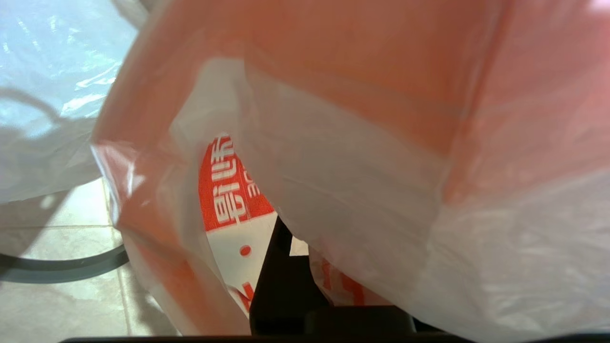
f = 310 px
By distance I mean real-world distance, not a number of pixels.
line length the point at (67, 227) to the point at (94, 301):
10.9 centimetres
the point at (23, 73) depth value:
20.1 centimetres
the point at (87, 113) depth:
22.8 centimetres
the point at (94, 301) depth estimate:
38.5 centimetres
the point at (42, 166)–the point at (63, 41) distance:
9.3 centimetres
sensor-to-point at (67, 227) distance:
34.2 centimetres
